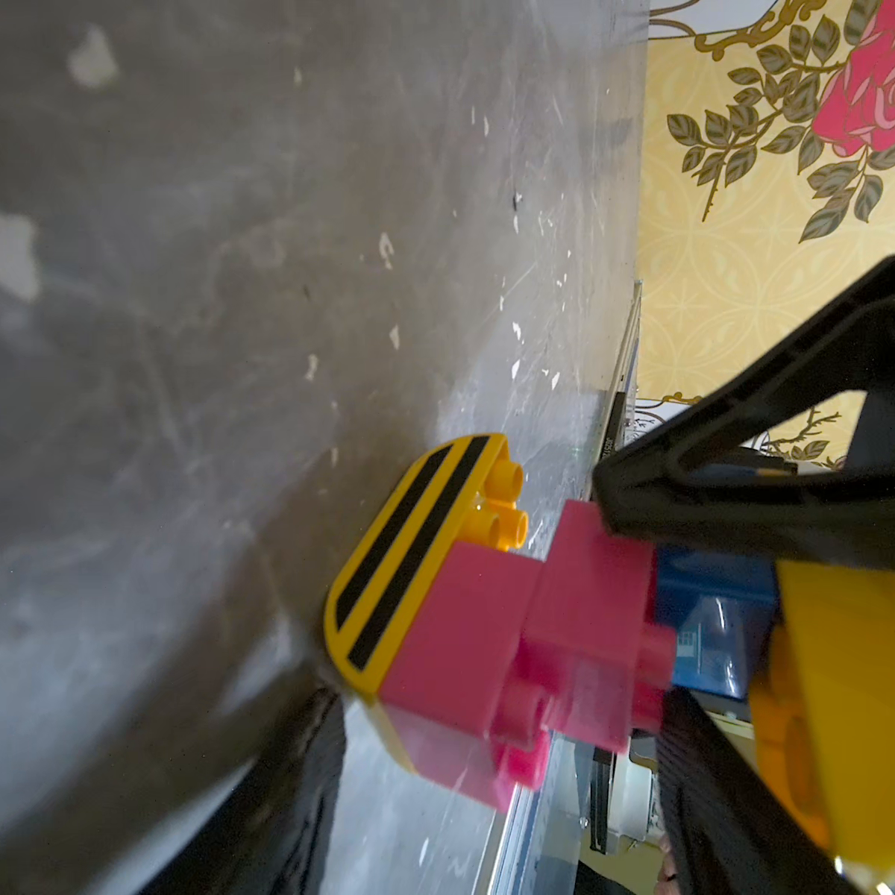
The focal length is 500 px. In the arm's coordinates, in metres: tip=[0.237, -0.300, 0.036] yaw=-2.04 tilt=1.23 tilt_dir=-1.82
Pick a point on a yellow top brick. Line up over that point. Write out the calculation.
Yellow top brick: pixel (869, 698)
Going straight down, the gripper lands at: (488, 716)
Offset right in the picture ≈ 0.005 m
Offset up in the picture ≈ 0.017 m
Picture right, in the arm's axes = (cos(yaw), sin(yaw)) = (cos(-2.04), sin(-2.04)) = (-0.452, -0.892)
Picture up, in the arm's axes = (-sin(yaw), cos(yaw)) = (0.892, -0.452)
Move = offset right × picture right + offset up × picture up = 0.005 × (-0.452, -0.892) + 0.017 × (0.892, -0.452) = (0.013, -0.012) m
New position = tip + move = (0.237, -0.300) + (0.013, -0.012) = (0.250, -0.312) m
Distance to move = √(0.013² + (-0.012)²) = 0.018 m
Lined up before moving (within 0.02 m)? 0.018 < 0.02, so yes
